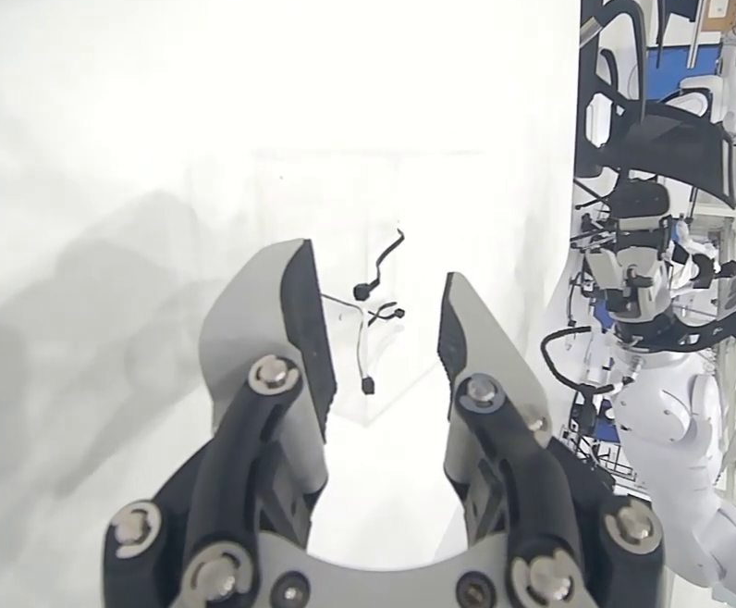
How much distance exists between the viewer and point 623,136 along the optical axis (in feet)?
3.65

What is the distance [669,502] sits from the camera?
0.52m

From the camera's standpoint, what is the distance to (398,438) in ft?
0.91

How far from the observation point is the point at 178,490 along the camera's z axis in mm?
79

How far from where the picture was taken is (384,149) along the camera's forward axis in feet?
0.66

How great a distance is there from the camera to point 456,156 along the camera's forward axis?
26.6cm

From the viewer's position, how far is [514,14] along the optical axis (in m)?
0.30

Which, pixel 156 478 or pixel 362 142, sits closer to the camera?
pixel 156 478

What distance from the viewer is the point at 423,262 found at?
25.8 centimetres

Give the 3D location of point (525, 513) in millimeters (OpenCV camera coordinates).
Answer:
(25, 33, 70)

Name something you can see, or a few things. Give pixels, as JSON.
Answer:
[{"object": "black zip tie", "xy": [379, 271]}]

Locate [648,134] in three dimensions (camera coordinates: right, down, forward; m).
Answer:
(0.750, -0.452, 1.118)

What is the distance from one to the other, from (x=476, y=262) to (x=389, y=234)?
0.13 meters

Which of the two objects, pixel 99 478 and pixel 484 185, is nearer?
pixel 99 478

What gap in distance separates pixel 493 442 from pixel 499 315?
34.0cm

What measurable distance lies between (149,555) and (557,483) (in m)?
0.07

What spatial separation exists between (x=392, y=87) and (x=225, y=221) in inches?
4.26
